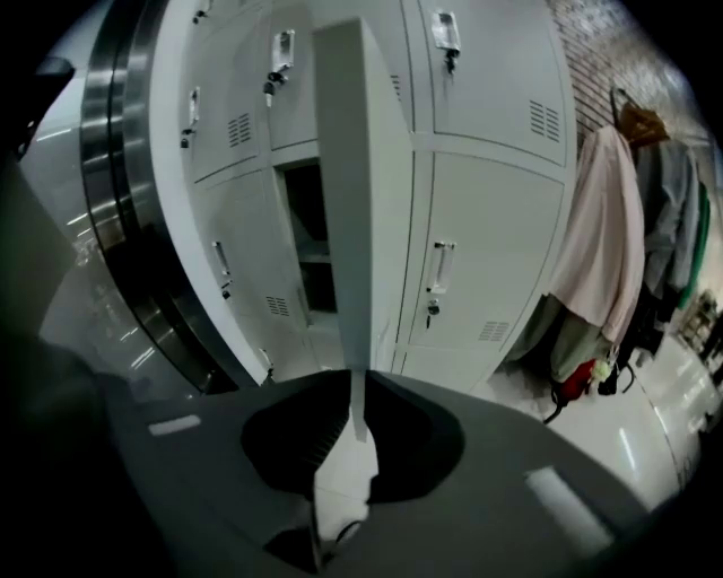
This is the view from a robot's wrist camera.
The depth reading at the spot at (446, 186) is 28.7 centimeters.
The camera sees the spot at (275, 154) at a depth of 27.4 centimeters.
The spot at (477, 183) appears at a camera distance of 26.9 centimeters.
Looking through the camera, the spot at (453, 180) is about 27.7 centimeters away.
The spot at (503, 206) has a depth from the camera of 27.7 centimeters.
